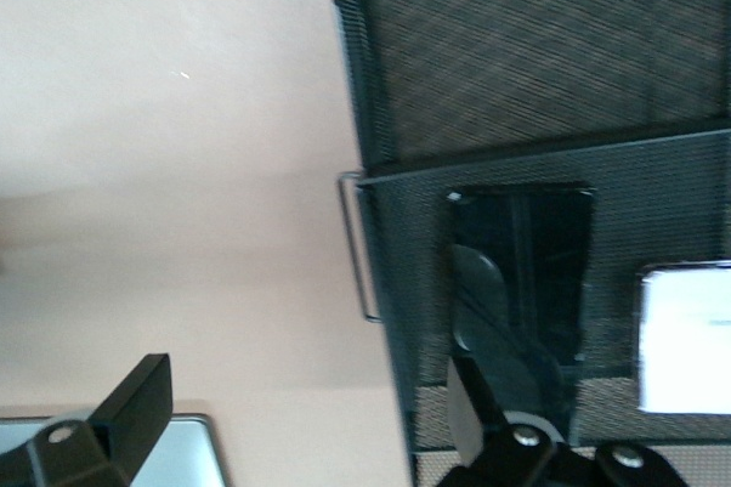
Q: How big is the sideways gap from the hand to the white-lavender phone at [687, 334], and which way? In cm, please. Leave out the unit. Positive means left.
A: -18.5
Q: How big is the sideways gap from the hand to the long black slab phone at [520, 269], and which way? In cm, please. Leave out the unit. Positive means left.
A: -10.6
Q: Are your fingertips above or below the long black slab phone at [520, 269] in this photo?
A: below
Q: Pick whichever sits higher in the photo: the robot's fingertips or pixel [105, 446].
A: the robot's fingertips
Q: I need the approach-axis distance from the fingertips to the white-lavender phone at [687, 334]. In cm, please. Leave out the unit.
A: 6.8
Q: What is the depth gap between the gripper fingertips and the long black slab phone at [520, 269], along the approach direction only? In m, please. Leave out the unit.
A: 0.089
